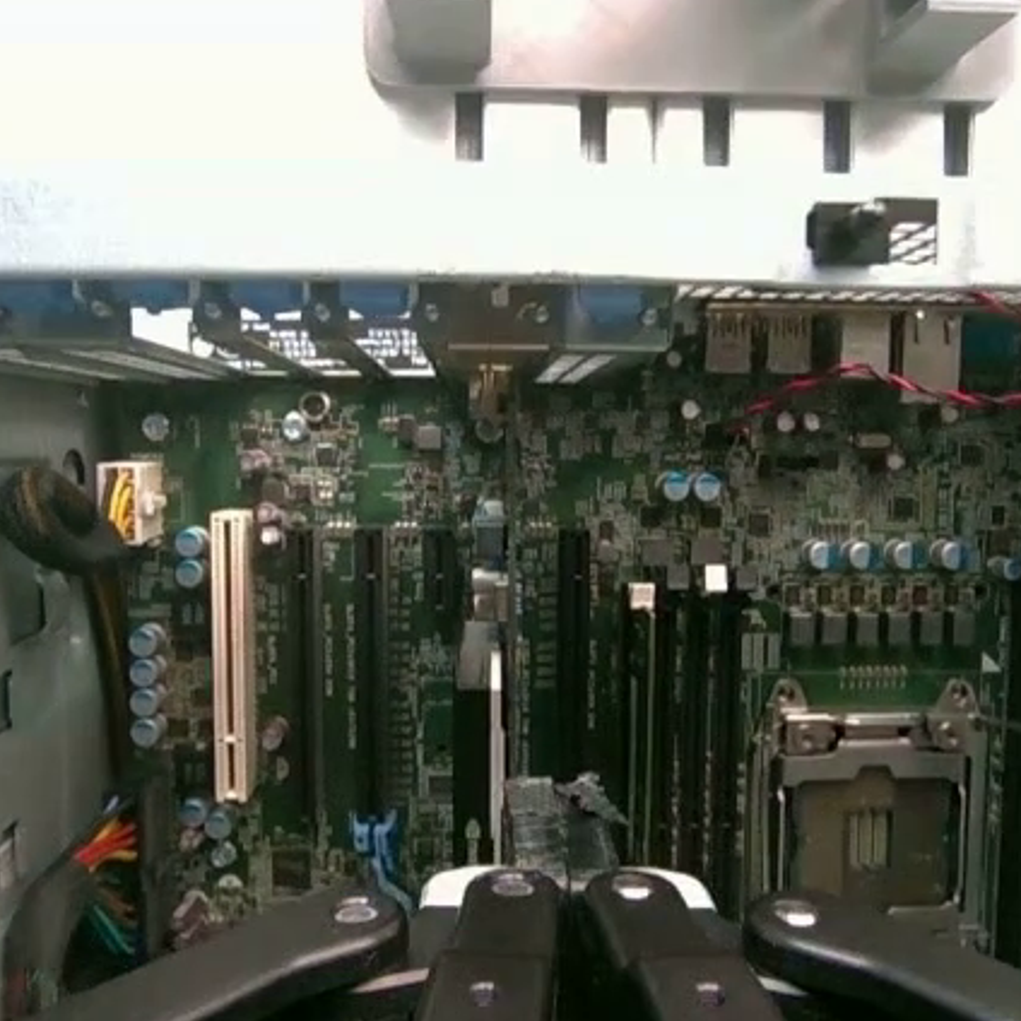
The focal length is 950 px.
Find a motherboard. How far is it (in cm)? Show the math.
Pixel: (701, 579)
Opposite edges: (131, 624), (1010, 624)
Size in the image = 1010 − 131 = 879 px
Real size ≈ 27.4 cm
Distance from the camera = focal length × real size / size in the image = 950 × 27.4 / 879 = 29.6 cm
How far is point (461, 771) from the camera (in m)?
0.224
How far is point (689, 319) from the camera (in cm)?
26.5
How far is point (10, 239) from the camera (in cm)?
13.5
